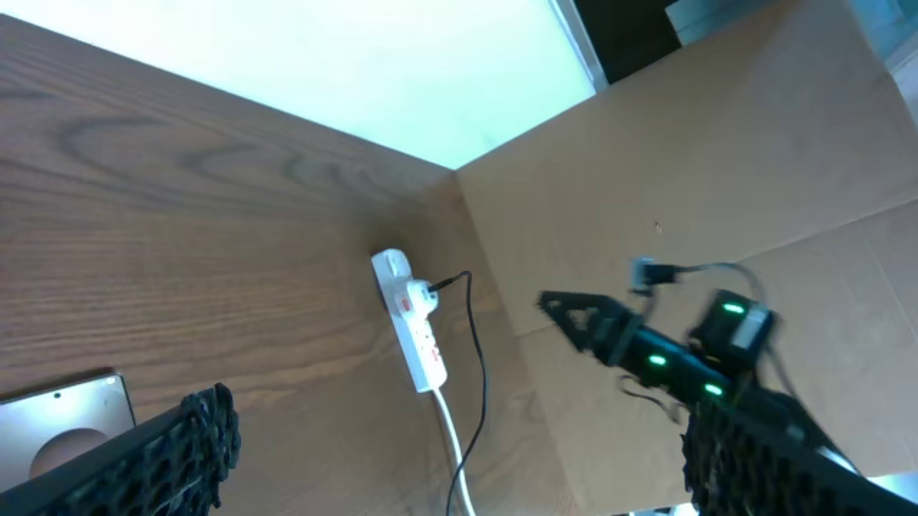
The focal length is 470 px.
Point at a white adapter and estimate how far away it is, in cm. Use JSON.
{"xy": [412, 301], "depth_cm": 63.1}
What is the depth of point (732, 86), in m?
0.827
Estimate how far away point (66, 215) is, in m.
0.341
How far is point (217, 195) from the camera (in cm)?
47.0
